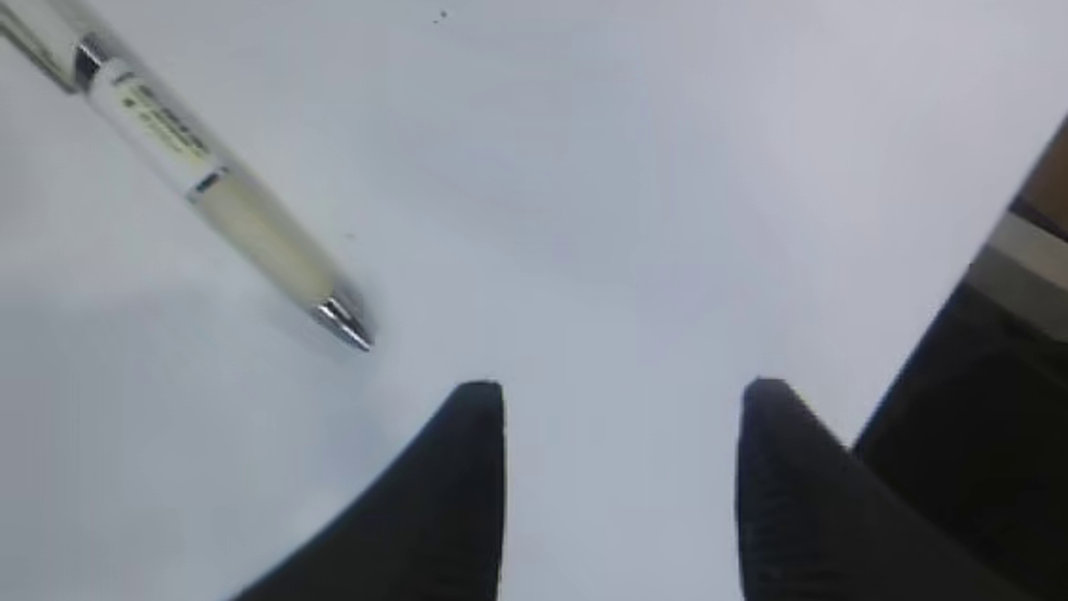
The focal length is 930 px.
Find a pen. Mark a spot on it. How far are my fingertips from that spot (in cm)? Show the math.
Where the fingertips would meet: pixel (624, 447), depth ~ 12.0 cm
Pen: pixel (48, 23), depth ~ 21.0 cm
Forward = object depth - fingertip depth = 21.0 - 12.0 = 9.0 cm
Right of the fingertips ~ -12.7 cm
Down from the fingertips ~ -7.2 cm
Distance = sqrt(forward**2 + right**2 + down**2) = sqrt(9.0**2 + (-12.7)**2 + (-7.2)**2) = 17.2 cm
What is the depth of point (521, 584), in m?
0.25
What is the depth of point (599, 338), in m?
0.25
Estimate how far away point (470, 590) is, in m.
0.10
